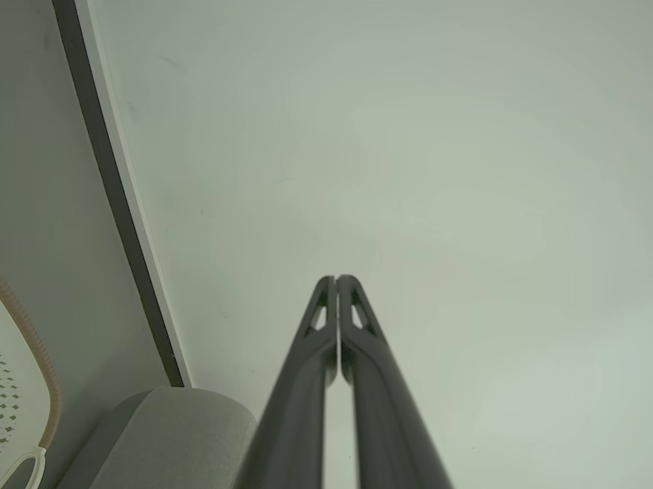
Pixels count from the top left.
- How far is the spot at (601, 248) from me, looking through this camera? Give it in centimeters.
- 68.2cm
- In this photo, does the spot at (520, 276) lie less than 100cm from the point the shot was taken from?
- yes
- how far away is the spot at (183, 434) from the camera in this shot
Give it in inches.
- 23.2in
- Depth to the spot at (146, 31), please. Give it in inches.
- 22.1in
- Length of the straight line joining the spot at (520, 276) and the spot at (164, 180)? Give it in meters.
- 0.794m
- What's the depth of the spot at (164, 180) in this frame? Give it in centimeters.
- 67.8cm
